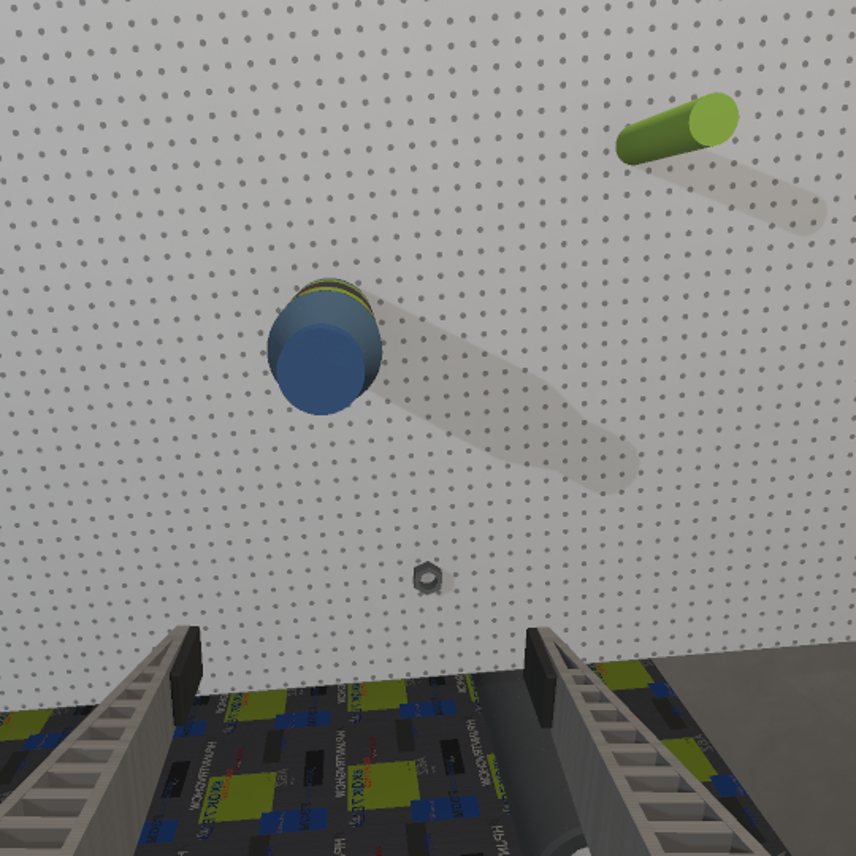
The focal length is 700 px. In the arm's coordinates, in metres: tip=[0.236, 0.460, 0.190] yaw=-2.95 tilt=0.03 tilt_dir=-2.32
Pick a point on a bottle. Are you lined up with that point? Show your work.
Bottle: at (325, 351)
Where the gripper would land: (353, 406)
Error right in the image ≈ -0.011 m
Error up in the image ≈ 0.054 m
Image right, in the arm's axes = (cos(yaw), sin(yaw)) = (cos(-2.95), sin(-2.95)) = (-0.982, -0.190)
Image up, in the arm's axes = (-sin(yaw), cos(yaw)) = (0.190, -0.982)
Move = error right × image right + error up × image up = -0.011 × (-0.982, -0.190) + 0.054 × (0.190, -0.982) = (0.021, -0.051) m
Goal = tip + move = (0.236, 0.460) + (0.021, -0.051) = (0.257, 0.409) m
Distance to move = √(0.021² + (-0.051)²) = 0.055 m
Lined up (within 0.02 m)? 0.055 ≥ 0.02, so no
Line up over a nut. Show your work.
Nut: at (428, 585)
Where the gripper would land: (353, 406)
Error right in the image ≈ 0.044 m
Error up in the image ≈ -0.109 m
Image right, in the arm's axes = (cos(yaw), sin(yaw)) = (cos(-2.95), sin(-2.95)) = (-0.982, -0.190)
Image up, in the arm's axes = (-sin(yaw), cos(yaw)) = (0.190, -0.982)
Move = error right × image right + error up × image up = 0.044 × (-0.982, -0.190) + (-0.109) × (0.190, -0.982) = (-0.064, 0.099) m
Goal = tip + move = (0.236, 0.460) + (-0.064, 0.099) = (0.172, 0.559) m
Distance to move = √((-0.064)² + 0.099²) = 0.118 m
Lined up before the move (within 0.02 m)? 0.118 ≥ 0.02, so no
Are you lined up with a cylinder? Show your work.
Cylinder: at (679, 130)
Where the gripper would land: (353, 406)
Error right in the image ≈ 0.134 m
Error up in the image ≈ 0.133 m
Image right, in the arm's axes = (cos(yaw), sin(yaw)) = (cos(-2.95), sin(-2.95)) = (-0.982, -0.190)
Image up, in the arm's axes = (-sin(yaw), cos(yaw)) = (0.190, -0.982)
Move = error right × image right + error up × image up = 0.134 × (-0.982, -0.190) + 0.133 × (0.190, -0.982) = (-0.106, -0.156) m
Goal = tip + move = (0.236, 0.460) + (-0.106, -0.156) = (0.130, 0.304) m
Distance to move = √((-0.106)² + (-0.156)²) = 0.189 m
Lined up (within 0.02 m)? 0.189 ≥ 0.02, so no
